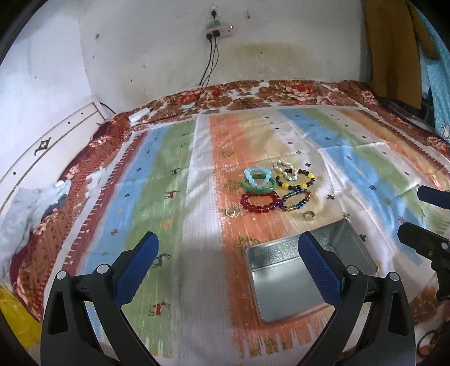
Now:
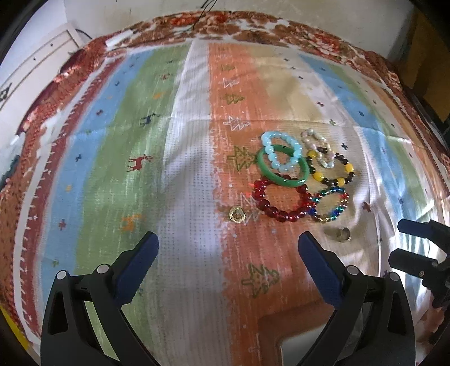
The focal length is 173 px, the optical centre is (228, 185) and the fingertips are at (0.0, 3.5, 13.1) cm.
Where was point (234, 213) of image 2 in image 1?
[228, 212]
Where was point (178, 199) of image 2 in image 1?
[195, 208]
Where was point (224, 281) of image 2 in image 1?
[222, 245]
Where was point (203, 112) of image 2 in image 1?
[209, 164]
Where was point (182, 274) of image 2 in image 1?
[196, 244]
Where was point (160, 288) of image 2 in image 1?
[182, 252]
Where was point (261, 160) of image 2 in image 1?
[245, 184]
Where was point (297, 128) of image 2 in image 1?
[270, 162]
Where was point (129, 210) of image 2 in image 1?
[166, 217]
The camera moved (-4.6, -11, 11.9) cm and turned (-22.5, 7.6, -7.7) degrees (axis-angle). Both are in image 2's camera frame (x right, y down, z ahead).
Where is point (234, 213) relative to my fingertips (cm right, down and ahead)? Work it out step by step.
In image 1: (228, 212)
Lens distortion: small
Without the rotation = (228, 212) rotated by (22.5, -7.6, 7.7) degrees = (205, 141)
Disparity in y = 141 − 213 = -72 px
Pixels from centre = 141 − 185 = -44 px
Depth = (focal length × move down − pixels from centre × move ahead) / disparity = (173 × (-11) − (-44) × 11.9) / (-72) = (-1903 − (-523.6)) / (-72) = -1379.4 / (-72) = 19.2 cm
Right of the camera = (x − centre x) × depth / focal length = (234 − 228) × 19.2 / 173 = 0.7 cm
Down from the camera = (y − centre y) × depth / focal length = (213 − 185) × 19.2 / 173 = 3.1 cm
From the fingertips = (right, down, depth) − fingertips = (0.7, 3.1, 19.2) − (0.0, 3.5, 13.1) = (0.7, -0.4, 6.1) cm
Between the fingers? no
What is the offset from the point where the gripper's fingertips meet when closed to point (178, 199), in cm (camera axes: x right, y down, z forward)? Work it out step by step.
In image 1: (195, 208)
Lens distortion: small
Without the rotation = (195, 208) rotated by (22.5, -7.6, 7.7) degrees = (171, 132)
Disparity in y = 132 − 199 = -67 px
Pixels from centre = 132 − 185 = -53 px
Depth = (focal length × move down − pixels from centre × move ahead) / disparity = (173 × (-11) − (-53) × 11.9) / (-67) = (-1903 − (-630.7)) / (-67) = -1272.3 / (-67) = 19.0 cm
Right of the camera = (x − centre x) × depth / focal length = (178 − 228) × 19.0 / 173 = -5.5 cm
Down from the camera = (y − centre y) × depth / focal length = (199 − 185) × 19.0 / 173 = 1.5 cm
From the fingertips = (right, down, depth) − fingertips = (-5.5, 1.5, 19.0) − (0.0, 3.5, 13.1) = (-5.5, -2.0, 5.9) cm
Between the fingers? no
